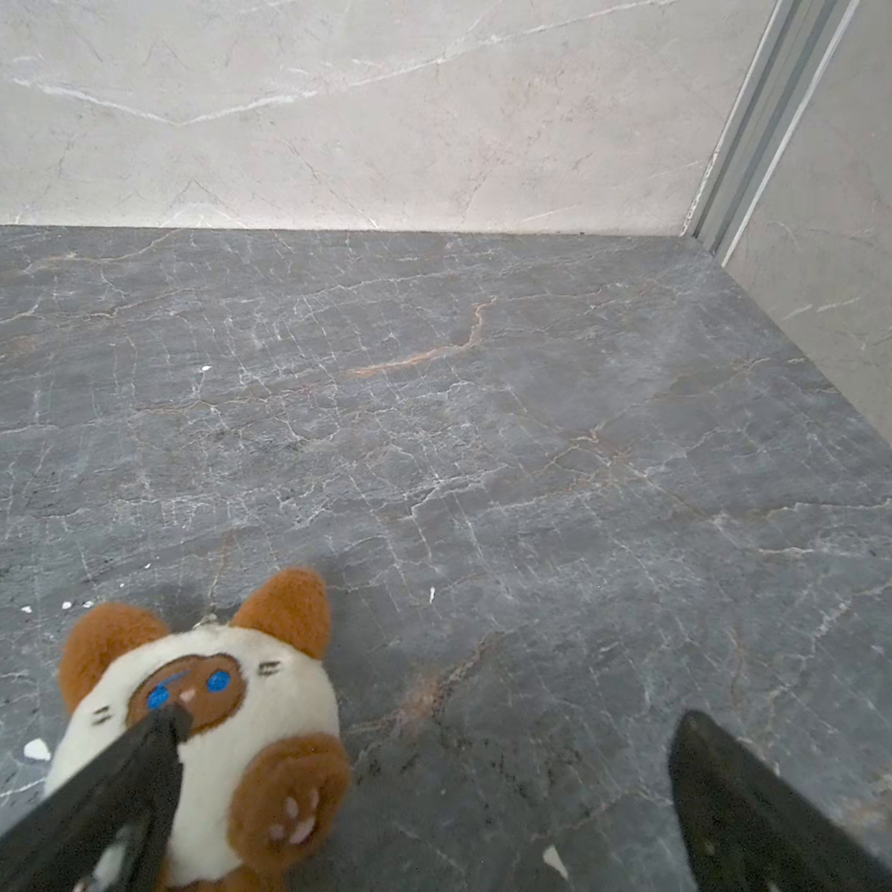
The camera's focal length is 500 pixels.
Input: L/R offset to the plush toy from the tips? [cm] Use signs: + is right.
Output: -4.6
Input: Looking through the wrist camera, do I go up or down to face the plush toy head-on?
Output: down
